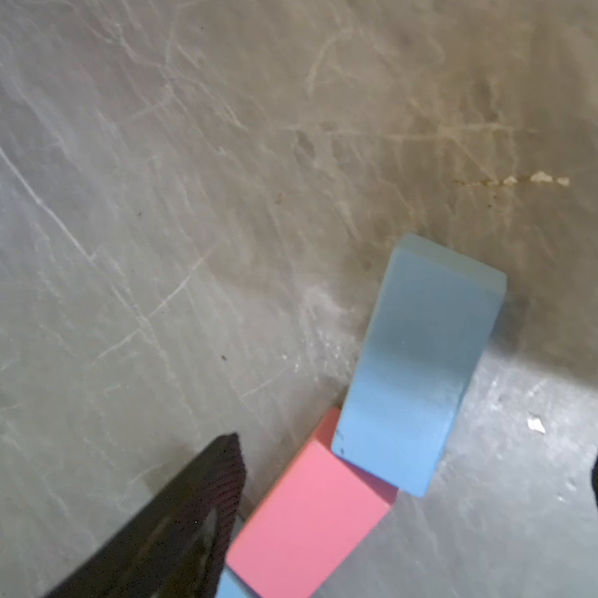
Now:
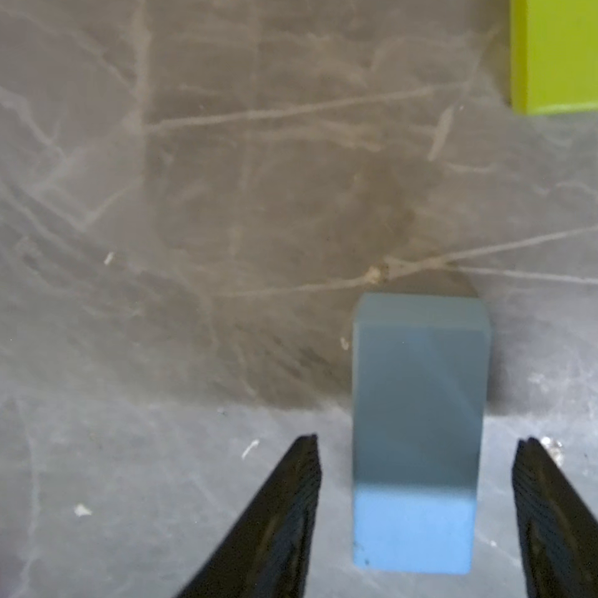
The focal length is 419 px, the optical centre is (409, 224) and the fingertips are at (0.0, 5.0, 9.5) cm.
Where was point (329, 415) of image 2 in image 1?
out of view
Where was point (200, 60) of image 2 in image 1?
out of view
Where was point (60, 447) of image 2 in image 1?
[550, 357]
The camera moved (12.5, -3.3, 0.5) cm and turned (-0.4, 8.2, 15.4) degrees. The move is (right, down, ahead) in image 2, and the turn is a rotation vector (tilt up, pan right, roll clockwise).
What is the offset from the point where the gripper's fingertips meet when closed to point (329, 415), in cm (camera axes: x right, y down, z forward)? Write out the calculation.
In image 1: out of view, so can't triangulate
Depth by eye ~ 11.0 cm
Right of the camera ~ -2.1 cm
Down from the camera ~ 4.7 cm
Offset = (right, down, depth) - fingertips = (-2.1, 4.7, 11.0) - (0.0, 5.0, 9.5) = (-2.1, -0.3, 1.5) cm
Is that point where the fingertips would close? maybe
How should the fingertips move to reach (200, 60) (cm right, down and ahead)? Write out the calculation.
In image 1: out of view, so can't triangulate
Depth by eye ~ 9.1 cm
Right of the camera ~ -4.5 cm
Down from the camera ~ -3.3 cm
Offset = (right, down, depth) - fingertips = (-4.5, -3.3, 9.1) - (0.0, 5.0, 9.5) = (-4.5, -8.3, -0.4) cm
Is that point where the fingertips would close? no
